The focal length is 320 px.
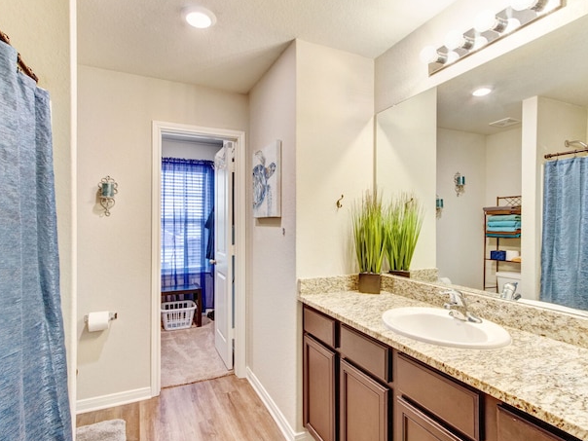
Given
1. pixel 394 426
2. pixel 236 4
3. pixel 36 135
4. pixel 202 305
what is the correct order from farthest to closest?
pixel 202 305, pixel 236 4, pixel 394 426, pixel 36 135

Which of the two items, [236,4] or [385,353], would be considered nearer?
[385,353]

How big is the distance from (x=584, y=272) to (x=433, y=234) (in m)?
0.77

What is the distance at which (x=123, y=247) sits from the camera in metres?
2.48

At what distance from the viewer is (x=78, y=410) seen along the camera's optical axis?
2.35 meters

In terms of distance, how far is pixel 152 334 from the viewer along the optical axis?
8.38 feet

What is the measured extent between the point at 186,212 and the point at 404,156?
3.35 metres

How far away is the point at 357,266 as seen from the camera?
7.05 ft

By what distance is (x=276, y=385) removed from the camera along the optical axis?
224 centimetres

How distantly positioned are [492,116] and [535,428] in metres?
1.33

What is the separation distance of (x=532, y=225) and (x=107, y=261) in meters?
2.68

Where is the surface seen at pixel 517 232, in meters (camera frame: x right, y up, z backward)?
(1.02, -0.05, -1.42)

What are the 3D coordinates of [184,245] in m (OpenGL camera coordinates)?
(-1.54, -0.36, -4.51)

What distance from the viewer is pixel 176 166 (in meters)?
4.46

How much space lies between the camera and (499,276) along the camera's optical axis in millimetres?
1476

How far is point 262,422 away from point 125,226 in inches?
69.2

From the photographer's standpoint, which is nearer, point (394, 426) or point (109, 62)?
point (394, 426)

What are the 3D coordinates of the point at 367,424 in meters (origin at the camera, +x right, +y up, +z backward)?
(0.33, -0.91, -1.41)

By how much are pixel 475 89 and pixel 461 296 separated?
41.3 inches

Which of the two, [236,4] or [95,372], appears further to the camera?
[95,372]

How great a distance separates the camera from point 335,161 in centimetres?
208

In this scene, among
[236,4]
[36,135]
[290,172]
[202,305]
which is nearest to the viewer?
[36,135]

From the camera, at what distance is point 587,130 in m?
1.15
